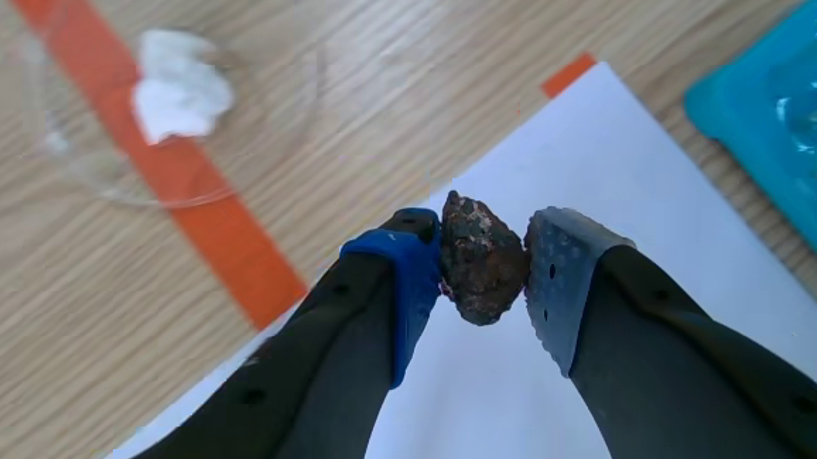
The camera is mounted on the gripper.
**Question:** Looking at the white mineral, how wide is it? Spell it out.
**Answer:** Twenty-six millimetres

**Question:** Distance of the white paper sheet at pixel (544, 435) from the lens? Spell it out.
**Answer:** One hundred sixty-three millimetres

